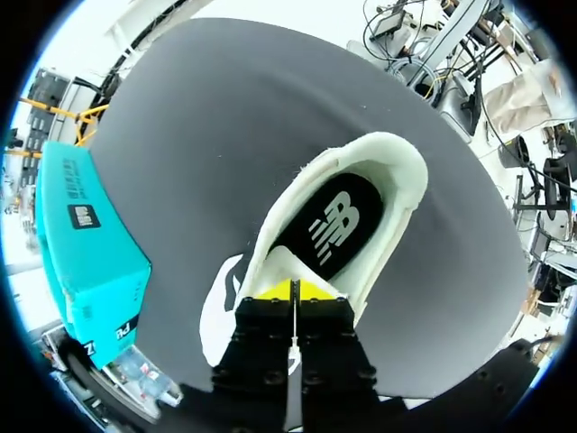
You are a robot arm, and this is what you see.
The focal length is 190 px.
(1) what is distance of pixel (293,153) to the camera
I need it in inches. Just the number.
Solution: 7.7
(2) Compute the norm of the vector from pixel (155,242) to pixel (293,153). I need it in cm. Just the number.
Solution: 22.1
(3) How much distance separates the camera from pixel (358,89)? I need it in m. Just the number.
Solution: 0.186
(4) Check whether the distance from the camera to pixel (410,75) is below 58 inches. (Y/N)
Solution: Y
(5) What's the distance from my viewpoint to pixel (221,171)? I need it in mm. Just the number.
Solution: 202
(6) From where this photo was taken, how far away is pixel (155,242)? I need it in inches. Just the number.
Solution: 8.5
